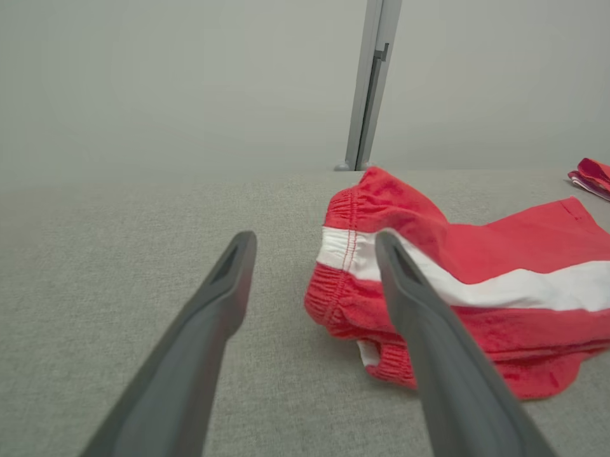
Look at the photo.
By my estimate, pixel (307, 280) is 25.9 cm from the camera.
The estimated depth of pixel (144, 205) from the camera is 35.2 cm.
Pixel (112, 77) appears at a camera distance of 57.9 cm.
Of pixel (86, 284) and pixel (409, 431), the one with the larger depth is pixel (86, 284).
In the comparison between pixel (77, 230) and pixel (126, 367), the closer to the camera is pixel (126, 367).
The straight-line distance between pixel (112, 77) and pixel (77, 230) is 41.1 cm.
